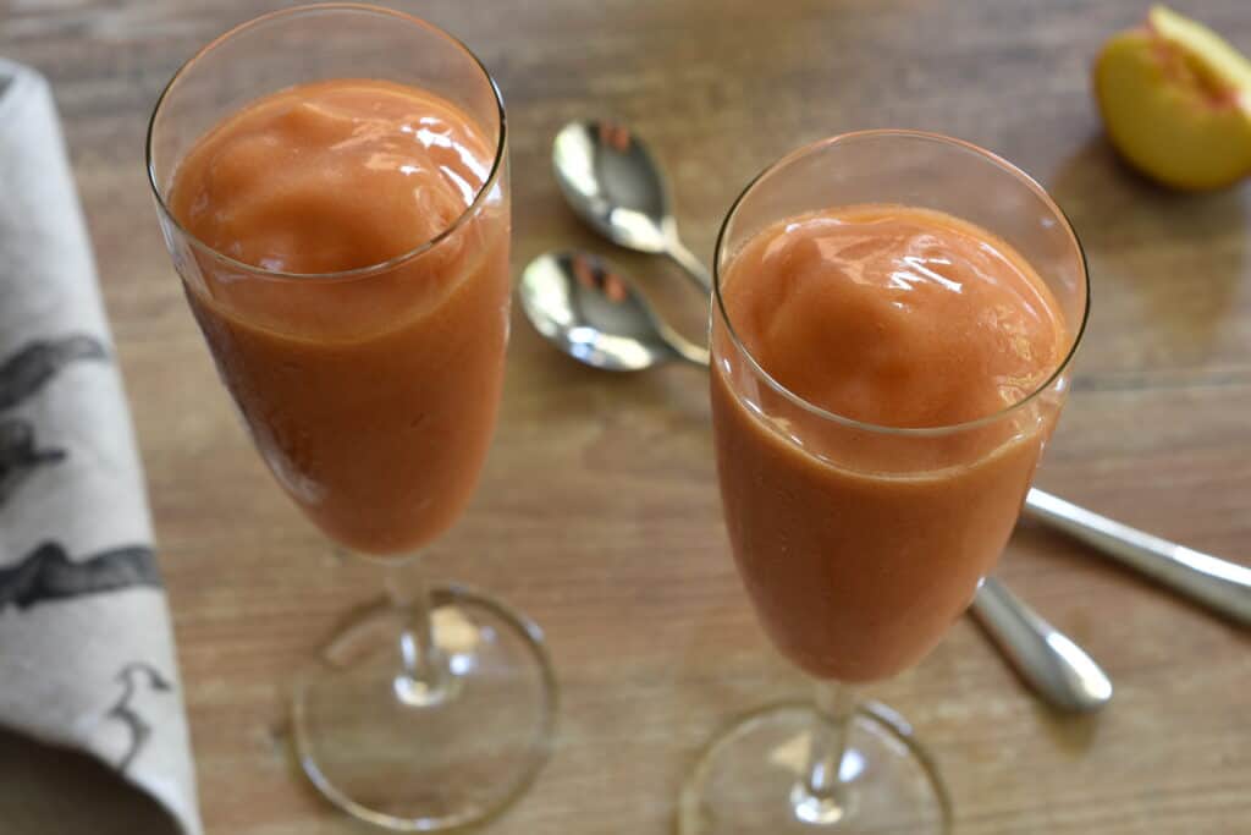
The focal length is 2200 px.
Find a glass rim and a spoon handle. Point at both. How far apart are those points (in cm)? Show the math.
Glass rim: at (900, 428), depth ≈ 36.7 cm
Spoon handle: at (1041, 651), depth ≈ 47.1 cm
Difference across the image ≈ 6.5 cm
Depth difference = 47.1 - 36.7 = 10.4 cm
Straight-line distance = sqrt(difference across the image^2 + depth difference^2) = sqrt(6.5^2 + 10.4^2) = 12.3 cm
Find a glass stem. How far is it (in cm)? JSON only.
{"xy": [826, 758], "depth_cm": 46.7}
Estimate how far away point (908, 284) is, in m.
0.380
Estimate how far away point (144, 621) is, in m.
0.467
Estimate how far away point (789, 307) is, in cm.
38.0
